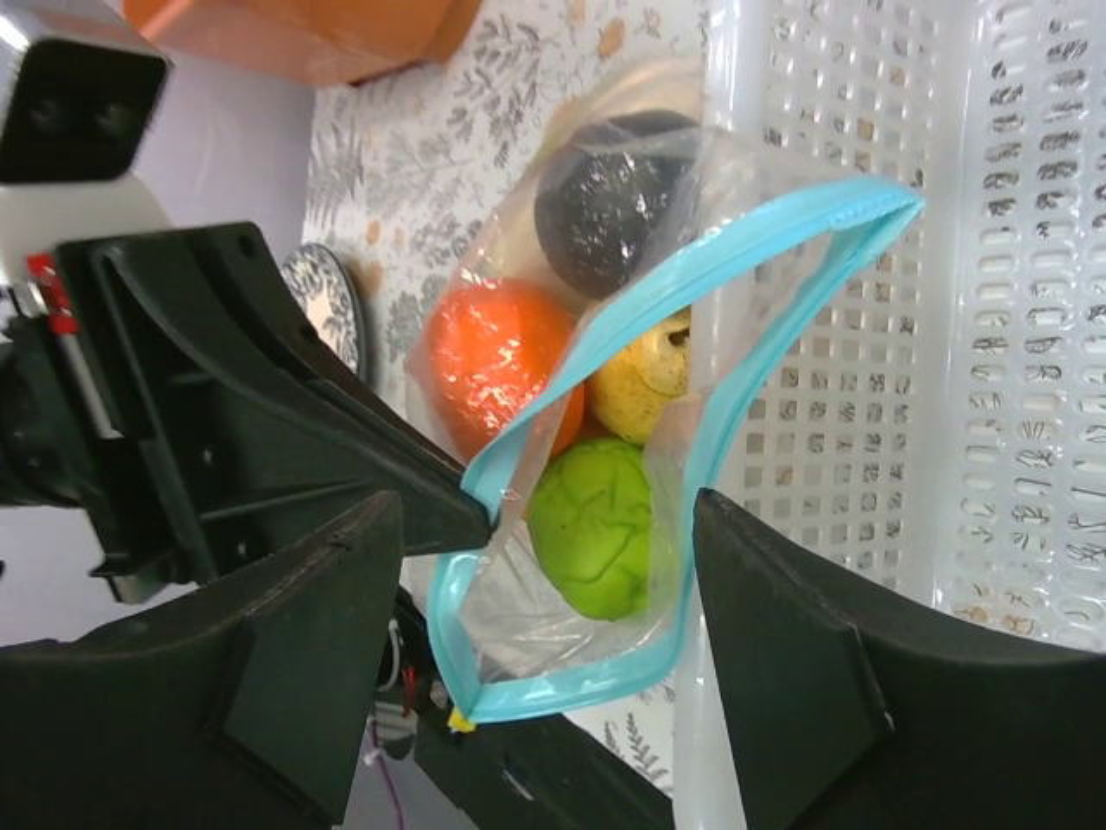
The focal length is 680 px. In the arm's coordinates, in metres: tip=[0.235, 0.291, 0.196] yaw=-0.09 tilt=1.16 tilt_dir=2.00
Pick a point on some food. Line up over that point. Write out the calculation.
Food: pixel (590, 514)
Spot straight below the gripper: (791, 492)
Gap right in the image: about -0.063 m
Gap up in the image: about -0.010 m
Image right, in the arm's axes = (cos(yaw), sin(yaw)) = (cos(-0.09), sin(-0.09)) = (0.996, -0.090)
Image up, in the arm's axes = (-sin(yaw), cos(yaw)) = (0.090, 0.996)
Move = gap right * image right + gap up * image up = -0.063 * (0.996, -0.090) + (-0.010) * (0.090, 0.996) = (-0.064, -0.004) m
Target = tip + move = (0.235, 0.291) + (-0.064, -0.004) = (0.171, 0.287) m
Length of the move = sqrt((-0.064)^2 + (-0.004)^2) = 0.064 m
Lined up already (within 0.02 m)? 0.064 >= 0.02, so no
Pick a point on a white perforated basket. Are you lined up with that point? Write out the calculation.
White perforated basket: pixel (923, 441)
Spot straight below the gripper: (791, 492)
Gap right in the image: about 0.018 m
Gap up in the image: about 0.017 m
Image right, in the arm's axes = (cos(yaw), sin(yaw)) = (cos(-0.09), sin(-0.09)) = (0.996, -0.090)
Image up, in the arm's axes = (-sin(yaw), cos(yaw)) = (0.090, 0.996)
Move = gap right * image right + gap up * image up = 0.018 * (0.996, -0.090) + 0.017 * (0.090, 0.996) = (0.019, 0.015) m
Target = tip + move = (0.235, 0.291) + (0.019, 0.015) = (0.254, 0.306) m
Length of the move = sqrt(0.019^2 + 0.015^2) = 0.024 m
Lined up (within 0.02 m)? 0.024 >= 0.02, so no
